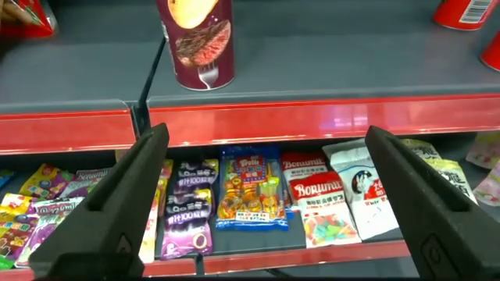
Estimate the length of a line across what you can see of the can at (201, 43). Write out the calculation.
Physical span ≈ 6.0 cm
Opposite edges: (168, 45), (232, 43)
Span in pixels = √((232 − 168)² + (45 − 43)²) = 64 px
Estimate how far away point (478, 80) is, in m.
0.276
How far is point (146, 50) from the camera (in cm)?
32.4
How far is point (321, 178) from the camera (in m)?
0.627
